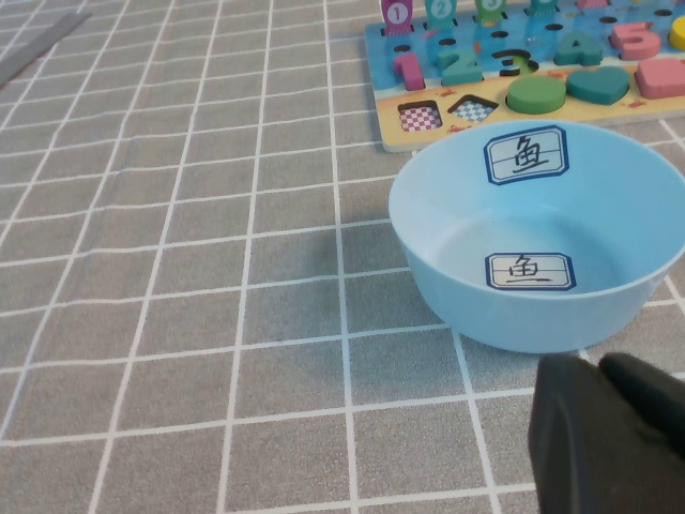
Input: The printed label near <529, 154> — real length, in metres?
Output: about 0.041 m
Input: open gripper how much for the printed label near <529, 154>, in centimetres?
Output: about 2.5 cm
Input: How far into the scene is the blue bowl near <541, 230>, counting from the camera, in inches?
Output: about 13.8 in
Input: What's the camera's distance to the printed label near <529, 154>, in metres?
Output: about 0.352 m
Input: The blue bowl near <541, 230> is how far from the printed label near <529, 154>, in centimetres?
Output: about 4.1 cm
